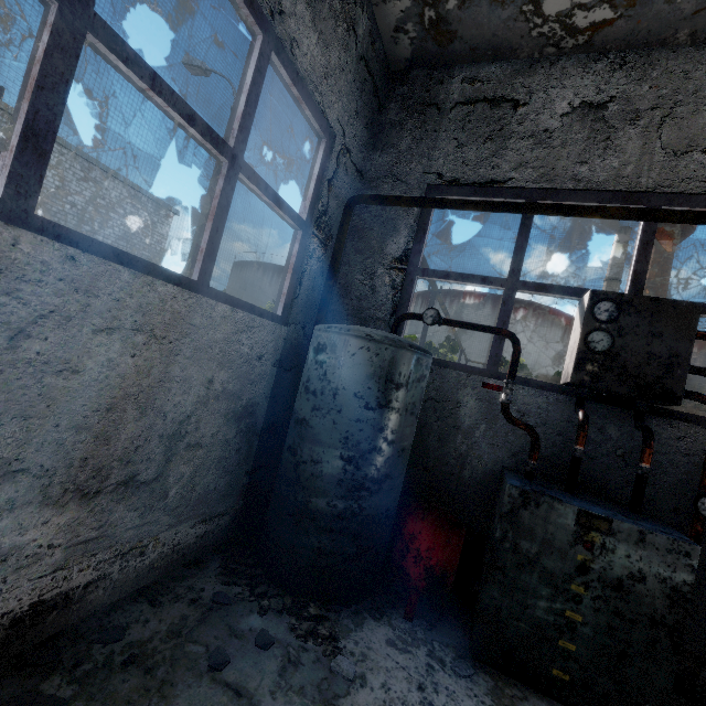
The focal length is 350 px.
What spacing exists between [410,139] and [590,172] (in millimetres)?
2417

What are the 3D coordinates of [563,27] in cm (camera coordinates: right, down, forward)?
(253, -392, 425)

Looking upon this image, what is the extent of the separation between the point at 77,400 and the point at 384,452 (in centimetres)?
254

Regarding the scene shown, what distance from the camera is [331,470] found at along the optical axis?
3457mm

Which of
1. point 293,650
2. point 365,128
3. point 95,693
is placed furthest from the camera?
point 365,128

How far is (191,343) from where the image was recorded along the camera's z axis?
3041 mm

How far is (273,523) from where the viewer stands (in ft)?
12.2

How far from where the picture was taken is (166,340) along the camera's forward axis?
2.80 meters

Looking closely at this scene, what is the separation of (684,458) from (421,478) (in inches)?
108

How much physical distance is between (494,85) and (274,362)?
4.80 m

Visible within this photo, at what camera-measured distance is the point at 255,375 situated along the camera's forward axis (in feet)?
13.0

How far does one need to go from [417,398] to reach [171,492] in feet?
8.28

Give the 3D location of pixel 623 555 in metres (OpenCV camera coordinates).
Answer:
(2.24, 1.67, 2.92)

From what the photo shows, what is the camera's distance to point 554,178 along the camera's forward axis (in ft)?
14.5

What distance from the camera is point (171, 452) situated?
122 inches

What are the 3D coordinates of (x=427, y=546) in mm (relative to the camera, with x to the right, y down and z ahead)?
(749, 1948, 3553)

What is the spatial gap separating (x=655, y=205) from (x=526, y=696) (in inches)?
201

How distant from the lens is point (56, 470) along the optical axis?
7.43ft

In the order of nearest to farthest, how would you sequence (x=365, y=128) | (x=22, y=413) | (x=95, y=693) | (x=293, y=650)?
(x=22, y=413)
(x=95, y=693)
(x=293, y=650)
(x=365, y=128)

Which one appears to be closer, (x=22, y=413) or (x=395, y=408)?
(x=22, y=413)

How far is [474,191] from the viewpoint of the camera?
4797mm

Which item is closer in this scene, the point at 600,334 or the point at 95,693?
the point at 95,693
